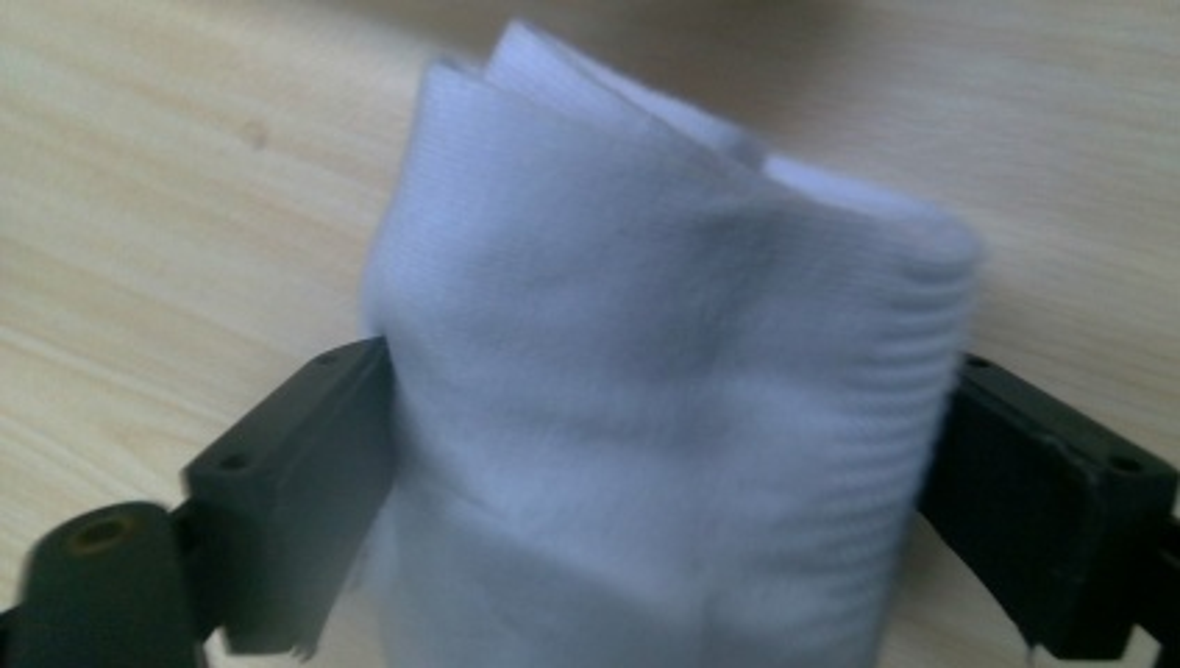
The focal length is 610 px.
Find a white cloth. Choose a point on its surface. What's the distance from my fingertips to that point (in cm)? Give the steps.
Where the fingertips would meet: pixel (636, 368), depth ≈ 11.2 cm
White cloth: pixel (669, 307), depth ≈ 8.9 cm
Forward = object depth − fingertip depth = 8.9 − 11.2 = -2.3 cm
Right of the fingertips ≈ 0.3 cm
Down from the fingertips ≈ -1.0 cm
Distance = √(forward² + right² + down²) = √((-2.3)² + 0.3² + (-1.0)²) = 2.5 cm
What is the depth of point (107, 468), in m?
0.152
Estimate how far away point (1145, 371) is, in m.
0.092
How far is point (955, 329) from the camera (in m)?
0.081
